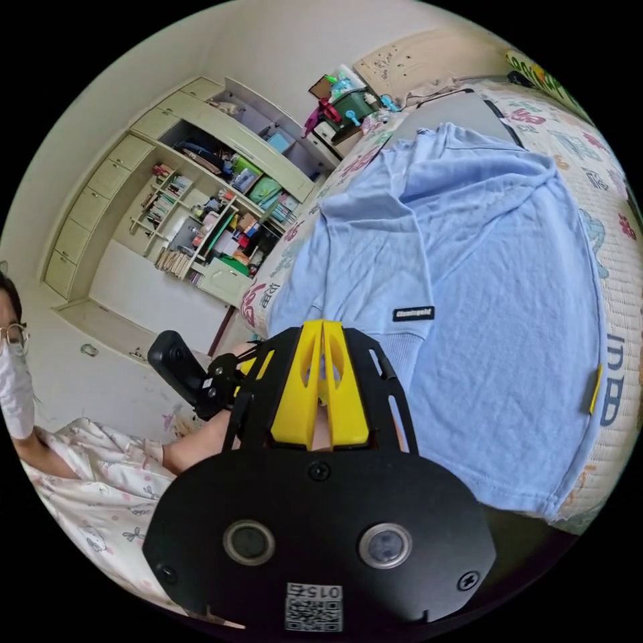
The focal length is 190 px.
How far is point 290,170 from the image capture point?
2552mm

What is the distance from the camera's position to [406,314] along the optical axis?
24.1 cm

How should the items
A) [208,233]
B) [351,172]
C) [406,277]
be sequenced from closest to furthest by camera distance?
[406,277], [351,172], [208,233]

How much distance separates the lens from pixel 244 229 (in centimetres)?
264.6

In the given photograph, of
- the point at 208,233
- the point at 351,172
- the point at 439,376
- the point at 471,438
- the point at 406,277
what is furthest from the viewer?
the point at 208,233

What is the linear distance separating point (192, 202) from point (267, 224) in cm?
147.8

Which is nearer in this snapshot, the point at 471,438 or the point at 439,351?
the point at 471,438

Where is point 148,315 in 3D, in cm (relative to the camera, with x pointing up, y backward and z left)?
(18.7, -259.5, 307.1)

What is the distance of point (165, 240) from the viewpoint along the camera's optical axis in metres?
2.396

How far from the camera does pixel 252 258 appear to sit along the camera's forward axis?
3238 millimetres

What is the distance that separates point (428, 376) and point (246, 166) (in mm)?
3488

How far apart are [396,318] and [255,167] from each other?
338.2 cm

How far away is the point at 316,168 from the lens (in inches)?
116.66

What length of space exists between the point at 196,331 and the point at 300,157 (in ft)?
12.666

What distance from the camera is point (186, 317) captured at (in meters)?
3.065

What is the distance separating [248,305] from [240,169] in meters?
2.919

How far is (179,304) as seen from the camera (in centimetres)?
292.4

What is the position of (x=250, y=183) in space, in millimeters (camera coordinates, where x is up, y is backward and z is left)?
(2209, -2351, 1061)

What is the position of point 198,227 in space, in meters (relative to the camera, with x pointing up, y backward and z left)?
(1.588, -2.465, 1.945)

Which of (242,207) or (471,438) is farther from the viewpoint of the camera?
(242,207)

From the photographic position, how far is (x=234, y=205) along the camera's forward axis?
2481mm

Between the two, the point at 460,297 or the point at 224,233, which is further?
the point at 224,233

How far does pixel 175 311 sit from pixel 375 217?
373.4cm
